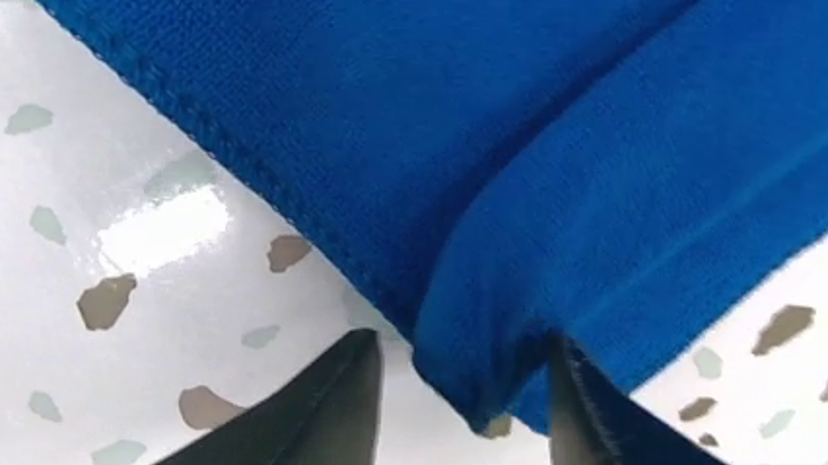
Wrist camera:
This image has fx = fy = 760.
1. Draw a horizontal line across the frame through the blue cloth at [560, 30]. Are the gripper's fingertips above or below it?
below
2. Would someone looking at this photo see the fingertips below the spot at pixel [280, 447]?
no
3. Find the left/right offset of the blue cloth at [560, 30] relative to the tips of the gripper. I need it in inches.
right 0.8
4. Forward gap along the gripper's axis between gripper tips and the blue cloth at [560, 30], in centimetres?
3.8
